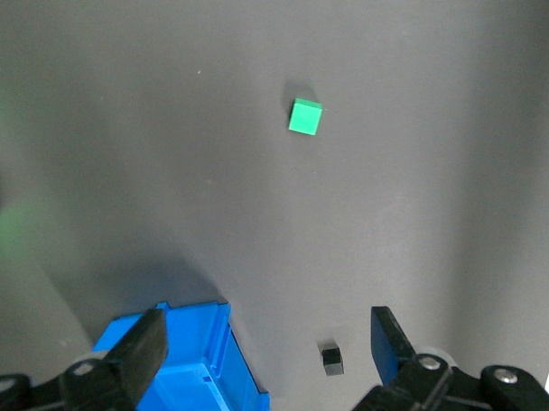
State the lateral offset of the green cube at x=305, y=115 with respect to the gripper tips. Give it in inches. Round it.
right by 1
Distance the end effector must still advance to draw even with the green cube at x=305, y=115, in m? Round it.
0.32
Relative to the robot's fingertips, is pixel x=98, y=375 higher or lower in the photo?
lower
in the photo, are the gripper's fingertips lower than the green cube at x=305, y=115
yes
